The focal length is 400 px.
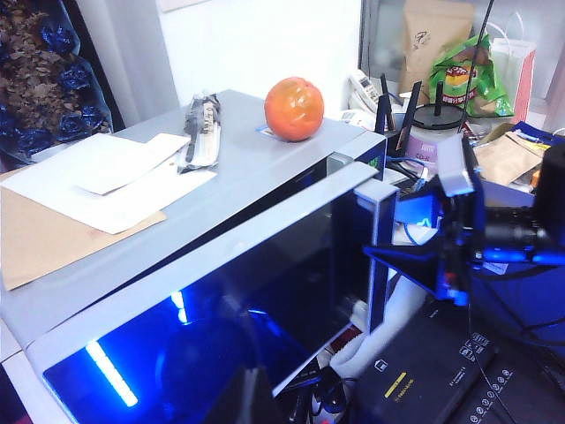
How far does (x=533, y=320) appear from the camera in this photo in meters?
0.79

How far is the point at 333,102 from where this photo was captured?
3.723 ft

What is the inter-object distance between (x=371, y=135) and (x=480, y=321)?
20.47 inches

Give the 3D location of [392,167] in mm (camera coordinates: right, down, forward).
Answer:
(232, -103, 907)

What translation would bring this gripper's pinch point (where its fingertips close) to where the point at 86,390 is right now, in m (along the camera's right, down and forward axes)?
(-0.136, 0.090, 0.194)

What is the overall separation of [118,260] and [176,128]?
26.3 centimetres

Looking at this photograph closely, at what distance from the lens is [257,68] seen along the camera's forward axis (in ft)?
2.93

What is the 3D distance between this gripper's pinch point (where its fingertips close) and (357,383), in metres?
0.71

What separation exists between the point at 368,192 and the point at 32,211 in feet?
1.14

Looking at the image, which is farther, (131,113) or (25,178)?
(131,113)

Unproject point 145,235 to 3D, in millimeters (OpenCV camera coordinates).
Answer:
(-138, 22, 383)

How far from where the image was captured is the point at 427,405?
68.8 cm

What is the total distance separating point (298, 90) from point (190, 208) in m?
0.19

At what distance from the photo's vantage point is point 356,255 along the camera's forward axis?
1.456 ft

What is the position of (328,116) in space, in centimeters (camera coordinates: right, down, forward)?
(11.1, -27.7, 114.8)

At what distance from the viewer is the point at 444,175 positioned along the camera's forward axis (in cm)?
35.2

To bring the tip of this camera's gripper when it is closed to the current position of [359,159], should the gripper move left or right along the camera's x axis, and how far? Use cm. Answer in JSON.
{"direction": "right", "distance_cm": 9.5}

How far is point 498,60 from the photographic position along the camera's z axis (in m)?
0.92

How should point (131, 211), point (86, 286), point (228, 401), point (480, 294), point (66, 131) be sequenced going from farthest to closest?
point (480, 294), point (66, 131), point (131, 211), point (86, 286), point (228, 401)

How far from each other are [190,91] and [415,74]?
0.63 metres

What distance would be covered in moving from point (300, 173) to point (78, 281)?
0.820ft

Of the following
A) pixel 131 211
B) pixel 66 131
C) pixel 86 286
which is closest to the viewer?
pixel 86 286

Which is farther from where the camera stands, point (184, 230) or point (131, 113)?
point (131, 113)

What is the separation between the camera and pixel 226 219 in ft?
1.31

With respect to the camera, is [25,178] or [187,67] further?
[187,67]

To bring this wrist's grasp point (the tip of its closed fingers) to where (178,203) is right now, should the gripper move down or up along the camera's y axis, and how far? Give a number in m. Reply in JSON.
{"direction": "up", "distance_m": 0.048}

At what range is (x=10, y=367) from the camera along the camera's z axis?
1.923ft
